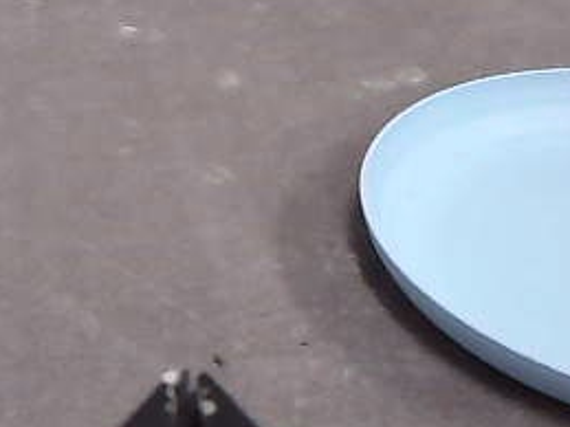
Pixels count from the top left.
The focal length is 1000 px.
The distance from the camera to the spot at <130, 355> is 31cm.
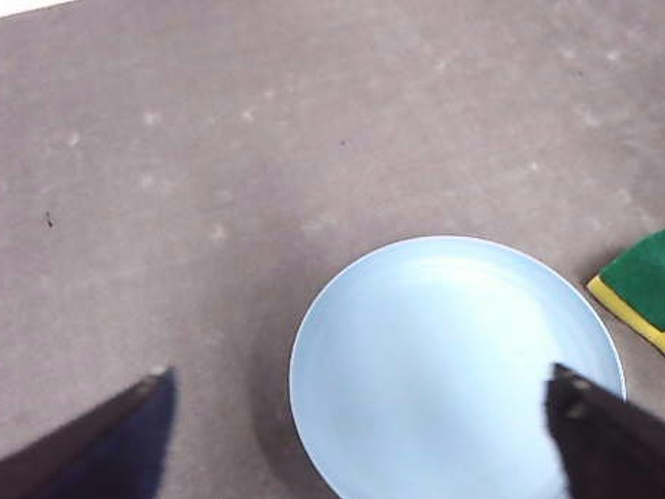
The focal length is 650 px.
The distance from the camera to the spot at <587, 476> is 11cm.
